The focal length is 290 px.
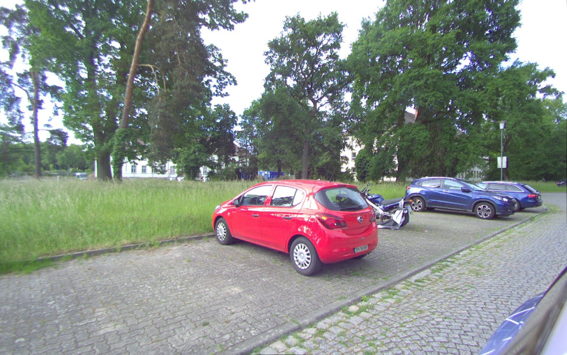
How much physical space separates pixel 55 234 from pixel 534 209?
1987 centimetres

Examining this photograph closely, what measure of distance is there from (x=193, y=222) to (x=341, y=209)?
13.8 feet

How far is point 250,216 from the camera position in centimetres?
577

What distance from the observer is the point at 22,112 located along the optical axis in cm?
3574

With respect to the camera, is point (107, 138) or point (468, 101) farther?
point (468, 101)

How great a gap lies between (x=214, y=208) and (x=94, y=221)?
2695mm

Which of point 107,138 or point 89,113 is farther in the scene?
point 107,138

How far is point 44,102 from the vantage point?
37385mm

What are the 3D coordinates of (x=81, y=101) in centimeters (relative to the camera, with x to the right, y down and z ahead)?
(-1580, -556, 2331)

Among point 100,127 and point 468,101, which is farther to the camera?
point 468,101

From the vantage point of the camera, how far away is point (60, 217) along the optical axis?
6415 millimetres

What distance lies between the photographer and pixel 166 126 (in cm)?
2101

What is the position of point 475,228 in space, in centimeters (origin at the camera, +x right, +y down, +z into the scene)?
(601, 162, 902)

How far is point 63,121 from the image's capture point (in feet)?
82.8

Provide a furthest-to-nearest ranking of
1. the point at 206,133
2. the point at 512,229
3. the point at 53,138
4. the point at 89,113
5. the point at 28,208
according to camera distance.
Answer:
the point at 206,133
the point at 53,138
the point at 89,113
the point at 512,229
the point at 28,208

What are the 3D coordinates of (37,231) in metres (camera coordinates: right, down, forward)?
(-4.80, 1.09, 5.81)

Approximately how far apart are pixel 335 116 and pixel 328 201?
24.5m

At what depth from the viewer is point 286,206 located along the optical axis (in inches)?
203

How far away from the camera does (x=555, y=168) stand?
6072 centimetres

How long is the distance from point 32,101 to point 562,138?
91.3m

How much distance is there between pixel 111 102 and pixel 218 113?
106 feet

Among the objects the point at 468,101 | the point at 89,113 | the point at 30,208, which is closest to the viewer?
the point at 30,208

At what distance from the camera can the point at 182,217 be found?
743 centimetres
